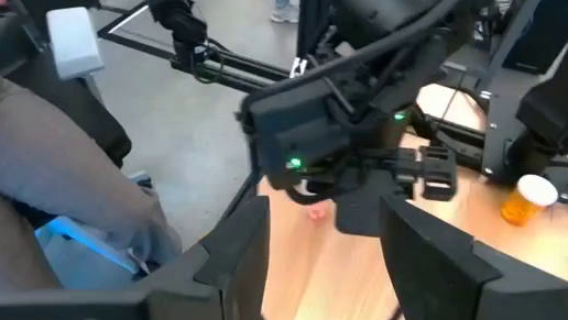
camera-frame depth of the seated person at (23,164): 27 in
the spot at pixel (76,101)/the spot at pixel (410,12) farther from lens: the spot at pixel (76,101)
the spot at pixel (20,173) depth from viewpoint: 27 in
